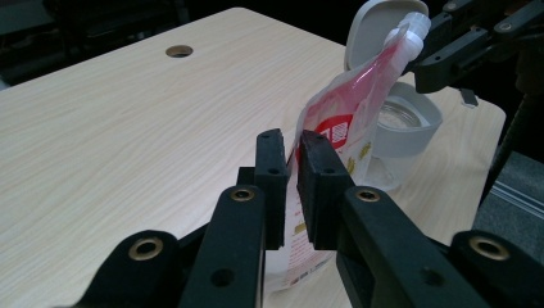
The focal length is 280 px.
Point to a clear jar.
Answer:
[411,121]

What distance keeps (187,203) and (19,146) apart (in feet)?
0.738

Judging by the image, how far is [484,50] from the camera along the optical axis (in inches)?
6.19

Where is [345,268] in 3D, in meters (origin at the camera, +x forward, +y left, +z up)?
(0.075, -0.020, -0.031)

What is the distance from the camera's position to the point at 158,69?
46.4 cm

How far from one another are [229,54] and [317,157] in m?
0.473

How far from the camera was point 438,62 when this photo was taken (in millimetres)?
155

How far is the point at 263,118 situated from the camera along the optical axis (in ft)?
1.303

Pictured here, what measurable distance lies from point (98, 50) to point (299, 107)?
996 mm

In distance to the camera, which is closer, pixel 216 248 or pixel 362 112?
pixel 216 248

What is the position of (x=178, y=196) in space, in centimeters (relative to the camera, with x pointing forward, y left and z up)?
(30.0, 10.0, -4.6)

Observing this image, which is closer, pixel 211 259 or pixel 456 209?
pixel 211 259

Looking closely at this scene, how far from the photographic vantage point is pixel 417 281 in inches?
1.88

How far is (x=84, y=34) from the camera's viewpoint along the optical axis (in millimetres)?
988

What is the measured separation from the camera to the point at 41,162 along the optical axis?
0.318 metres

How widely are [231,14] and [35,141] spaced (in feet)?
1.551

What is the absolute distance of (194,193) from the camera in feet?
0.996
